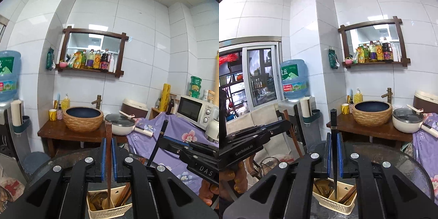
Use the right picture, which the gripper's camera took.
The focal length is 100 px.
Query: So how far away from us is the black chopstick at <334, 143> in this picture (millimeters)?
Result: It's about 117 millimeters away.
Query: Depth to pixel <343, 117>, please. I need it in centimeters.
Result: Pixel <343, 117> sits about 110.2 centimeters away.
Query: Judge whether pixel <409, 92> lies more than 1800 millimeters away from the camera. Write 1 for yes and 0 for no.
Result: 0
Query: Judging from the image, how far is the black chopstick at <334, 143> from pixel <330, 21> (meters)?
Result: It comes to 1.317 meters.
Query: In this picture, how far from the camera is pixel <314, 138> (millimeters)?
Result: That's 1161 millimeters.
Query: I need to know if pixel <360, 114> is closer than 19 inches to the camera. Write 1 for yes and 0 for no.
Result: 0
